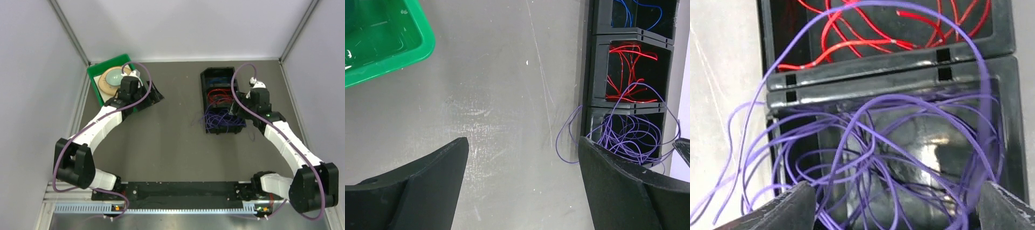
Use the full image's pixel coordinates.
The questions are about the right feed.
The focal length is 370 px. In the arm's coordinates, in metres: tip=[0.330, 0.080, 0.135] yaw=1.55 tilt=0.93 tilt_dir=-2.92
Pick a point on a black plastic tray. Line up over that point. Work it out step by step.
Black plastic tray: pixel (1007, 136)
Where the gripper would land: (949, 171)
Error right in the image ≈ 0.043 m
Error up in the image ≈ 0.022 m
Image right, in the arm's axes = (cos(yaw), sin(yaw)) = (cos(1.55), sin(1.55)) = (0.021, 1.000)
Image up, in the arm's axes = (-sin(yaw), cos(yaw)) = (-1.000, 0.021)
Move = error right × image right + error up × image up = 0.043 × (0.021, 1.000) + 0.022 × (-1.000, 0.021) = (-0.021, 0.043) m
New position = tip + move = (0.330, 0.080) + (-0.021, 0.043) = (0.309, 0.123) m
Distance to move = √((-0.021)² + 0.043²) = 0.048 m
Lined up already (within 0.02 m)? 0.048 ≥ 0.02, so no
